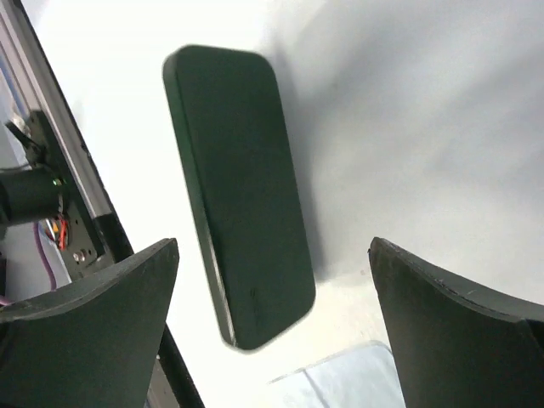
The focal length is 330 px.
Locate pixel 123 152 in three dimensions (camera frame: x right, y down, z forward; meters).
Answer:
(-0.149, -0.053, 0.324)

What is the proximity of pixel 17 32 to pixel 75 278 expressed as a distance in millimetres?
315

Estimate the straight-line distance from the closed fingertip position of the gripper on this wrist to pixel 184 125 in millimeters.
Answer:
72

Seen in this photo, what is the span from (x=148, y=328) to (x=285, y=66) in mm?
171

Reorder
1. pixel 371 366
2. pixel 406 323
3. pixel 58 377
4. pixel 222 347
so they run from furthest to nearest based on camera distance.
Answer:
pixel 222 347 → pixel 371 366 → pixel 406 323 → pixel 58 377

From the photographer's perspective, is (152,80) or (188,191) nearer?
(188,191)

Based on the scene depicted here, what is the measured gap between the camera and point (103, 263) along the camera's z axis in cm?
38.6

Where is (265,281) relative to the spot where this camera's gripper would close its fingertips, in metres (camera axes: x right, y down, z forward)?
(-0.005, 0.026, 0.039)

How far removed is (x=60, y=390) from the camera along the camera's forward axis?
0.234 ft

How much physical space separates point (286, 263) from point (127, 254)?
256 millimetres

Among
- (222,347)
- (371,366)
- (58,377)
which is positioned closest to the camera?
(58,377)

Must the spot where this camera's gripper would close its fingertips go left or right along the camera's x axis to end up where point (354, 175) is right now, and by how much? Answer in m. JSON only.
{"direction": "right", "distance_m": 0.049}

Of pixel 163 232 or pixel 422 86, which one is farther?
pixel 163 232

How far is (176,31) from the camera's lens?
255mm

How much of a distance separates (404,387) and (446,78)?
14.3 cm

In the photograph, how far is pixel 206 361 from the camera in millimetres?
321

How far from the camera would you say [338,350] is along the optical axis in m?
0.234

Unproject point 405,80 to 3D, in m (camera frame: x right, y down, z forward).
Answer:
(0.069, -0.067, 0.176)

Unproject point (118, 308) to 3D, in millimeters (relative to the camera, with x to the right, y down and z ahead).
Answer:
(-45, 29, 93)

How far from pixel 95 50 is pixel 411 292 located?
0.353m

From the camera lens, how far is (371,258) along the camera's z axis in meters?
0.151

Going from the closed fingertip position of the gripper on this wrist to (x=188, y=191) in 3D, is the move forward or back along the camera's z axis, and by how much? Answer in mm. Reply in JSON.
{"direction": "forward", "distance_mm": 22}

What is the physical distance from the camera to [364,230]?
0.675 feet

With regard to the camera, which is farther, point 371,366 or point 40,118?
point 40,118

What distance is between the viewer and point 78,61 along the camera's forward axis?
33.7 centimetres

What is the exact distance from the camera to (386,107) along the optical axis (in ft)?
0.604

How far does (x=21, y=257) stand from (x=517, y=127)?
2.232ft
